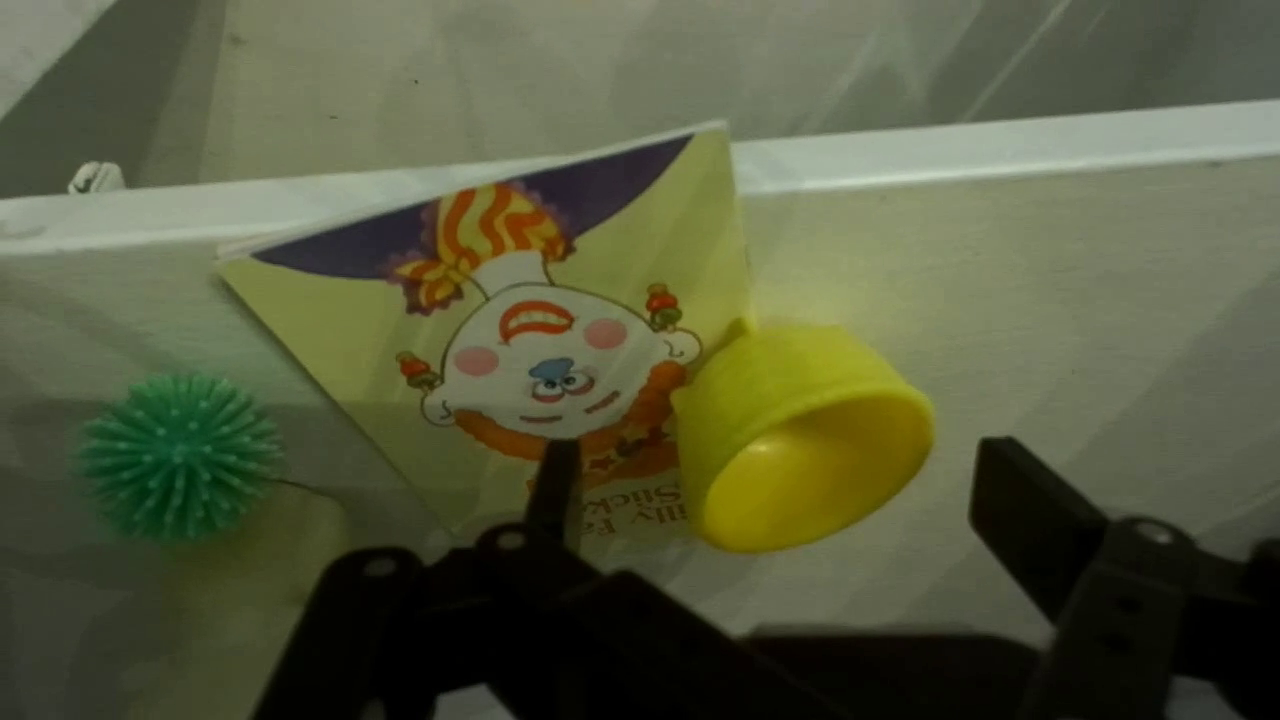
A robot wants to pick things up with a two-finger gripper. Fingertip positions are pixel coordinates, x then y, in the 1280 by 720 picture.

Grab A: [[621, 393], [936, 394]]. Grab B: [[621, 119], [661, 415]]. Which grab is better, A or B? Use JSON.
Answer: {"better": "A", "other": "finger_hits_object"}

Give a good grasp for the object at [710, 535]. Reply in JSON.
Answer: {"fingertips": [[631, 442], [947, 346]]}

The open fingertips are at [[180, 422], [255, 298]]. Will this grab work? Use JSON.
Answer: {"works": false, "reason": "finger_hits_object"}

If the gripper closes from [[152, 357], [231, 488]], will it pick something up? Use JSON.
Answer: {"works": true}

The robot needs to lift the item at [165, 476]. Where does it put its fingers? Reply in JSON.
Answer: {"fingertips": [[73, 428], [310, 426]]}

